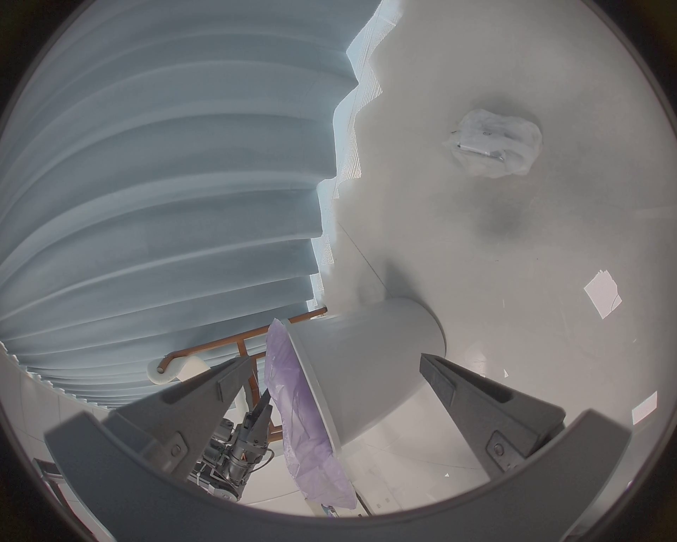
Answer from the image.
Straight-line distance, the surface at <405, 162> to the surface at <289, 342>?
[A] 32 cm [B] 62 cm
A
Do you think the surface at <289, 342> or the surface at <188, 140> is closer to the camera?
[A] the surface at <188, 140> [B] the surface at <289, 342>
B
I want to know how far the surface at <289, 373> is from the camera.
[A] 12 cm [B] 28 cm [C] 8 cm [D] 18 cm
D
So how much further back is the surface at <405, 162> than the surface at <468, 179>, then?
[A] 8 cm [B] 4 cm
A
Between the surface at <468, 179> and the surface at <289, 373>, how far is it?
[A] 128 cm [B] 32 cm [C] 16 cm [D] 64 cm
B
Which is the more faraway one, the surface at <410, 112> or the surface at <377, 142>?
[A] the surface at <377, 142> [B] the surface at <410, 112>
A
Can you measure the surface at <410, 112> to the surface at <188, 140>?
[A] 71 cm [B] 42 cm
B
